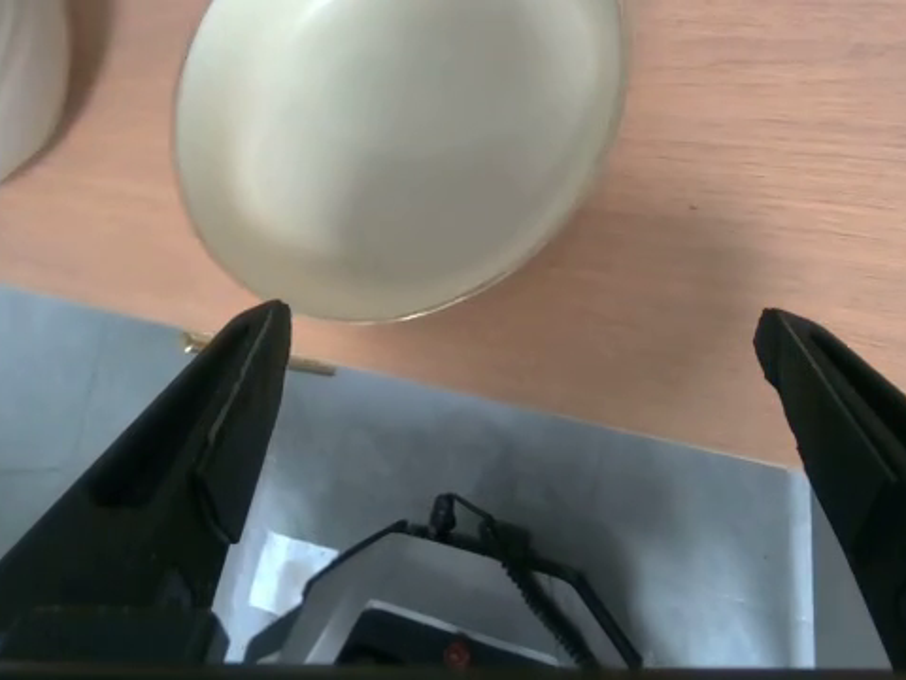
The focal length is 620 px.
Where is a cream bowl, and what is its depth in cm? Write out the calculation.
Location: (395, 140)
Edge pixels: (176, 161), (599, 161)
Size in pixels = 599 - 176 = 423 px
Real size: about 14.1 cm
Depth = focal length * real size / size in pixels = 620 * 14.1 / 423 = 20.7 cm
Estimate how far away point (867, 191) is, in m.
0.17
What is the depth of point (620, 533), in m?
0.90
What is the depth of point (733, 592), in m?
0.85
